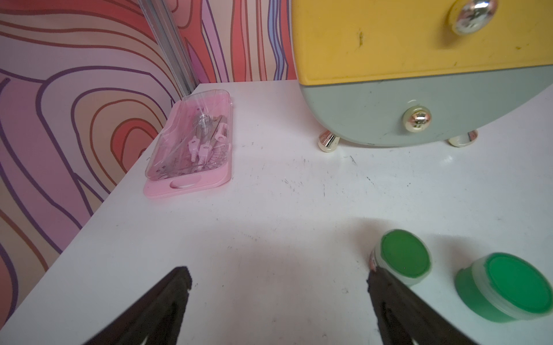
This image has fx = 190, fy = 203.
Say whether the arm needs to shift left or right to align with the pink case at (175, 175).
Left.
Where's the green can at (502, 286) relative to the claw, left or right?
Right.
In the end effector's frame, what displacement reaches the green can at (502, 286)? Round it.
14 cm right / 3 cm down / 1 cm forward.
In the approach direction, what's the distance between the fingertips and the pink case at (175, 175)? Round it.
15 cm.
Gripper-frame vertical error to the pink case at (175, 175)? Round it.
3 cm down.
